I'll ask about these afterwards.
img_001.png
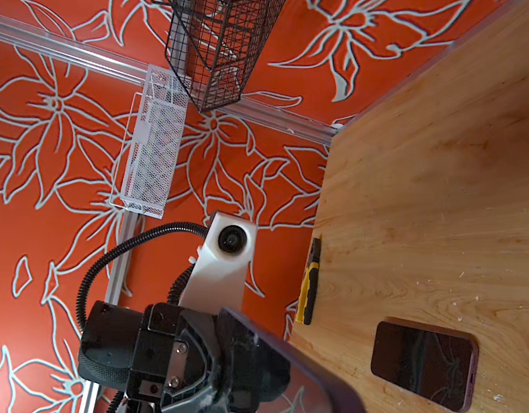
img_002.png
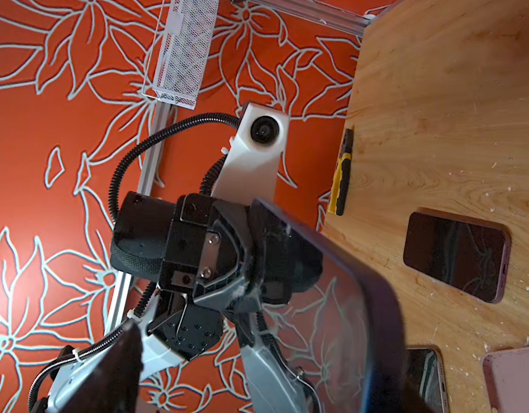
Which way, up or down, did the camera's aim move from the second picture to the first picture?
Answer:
up
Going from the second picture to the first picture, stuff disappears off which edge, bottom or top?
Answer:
bottom
